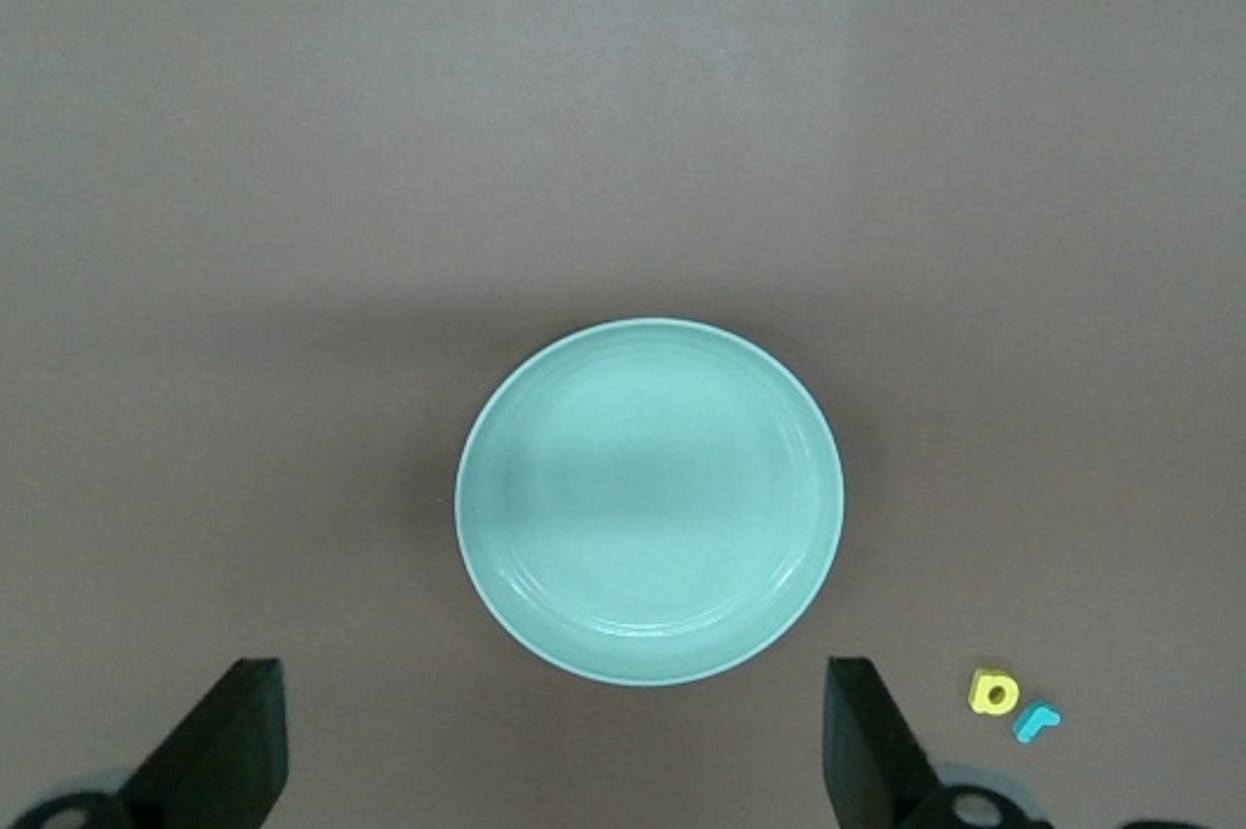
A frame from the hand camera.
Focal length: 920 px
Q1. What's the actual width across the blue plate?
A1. 7.7 inches

